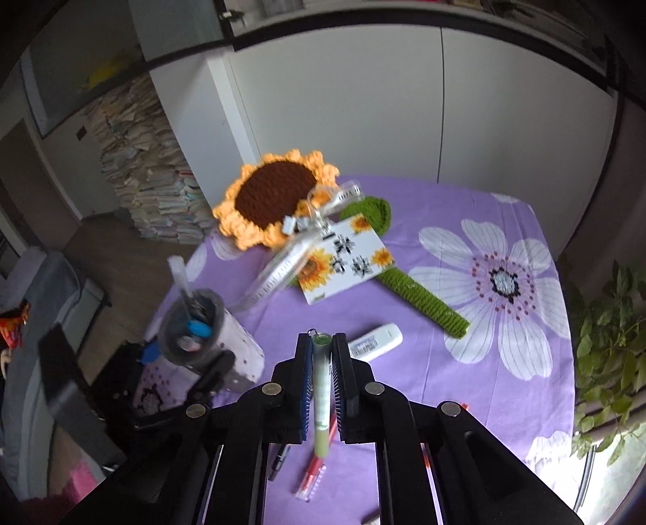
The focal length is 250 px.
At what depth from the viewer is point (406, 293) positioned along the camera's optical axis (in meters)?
0.26

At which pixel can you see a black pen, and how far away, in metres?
[280,458], 0.187 metres

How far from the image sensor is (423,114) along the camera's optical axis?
455mm

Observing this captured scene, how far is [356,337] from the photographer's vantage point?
25.6cm

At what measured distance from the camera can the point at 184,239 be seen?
1237 millimetres

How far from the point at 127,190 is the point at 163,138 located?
617 mm

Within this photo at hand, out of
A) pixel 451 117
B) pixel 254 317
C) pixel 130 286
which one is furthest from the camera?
pixel 130 286

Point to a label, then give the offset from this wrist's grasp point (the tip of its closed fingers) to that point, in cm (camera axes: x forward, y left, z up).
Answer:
[364, 347], offset (10.2, -4.0, -3.2)

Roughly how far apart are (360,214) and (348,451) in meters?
0.27

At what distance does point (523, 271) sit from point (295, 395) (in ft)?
1.12

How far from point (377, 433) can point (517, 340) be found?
0.25 metres

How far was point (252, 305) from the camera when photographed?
28.0 cm

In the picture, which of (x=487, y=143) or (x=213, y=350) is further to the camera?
(x=487, y=143)

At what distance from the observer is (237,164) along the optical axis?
653 mm

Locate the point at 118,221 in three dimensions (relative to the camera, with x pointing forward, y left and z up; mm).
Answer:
(1742, 1922, 518)

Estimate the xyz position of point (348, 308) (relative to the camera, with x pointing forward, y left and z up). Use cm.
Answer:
(27.9, -3.1, -3.7)

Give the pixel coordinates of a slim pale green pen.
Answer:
[322,400]

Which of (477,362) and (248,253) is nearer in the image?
(477,362)

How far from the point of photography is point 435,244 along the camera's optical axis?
1.026 feet

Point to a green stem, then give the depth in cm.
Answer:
(425, 303), 24.5 cm

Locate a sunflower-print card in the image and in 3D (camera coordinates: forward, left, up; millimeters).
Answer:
(347,259), at (286, -31, 20)

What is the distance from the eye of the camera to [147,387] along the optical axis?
24.6cm
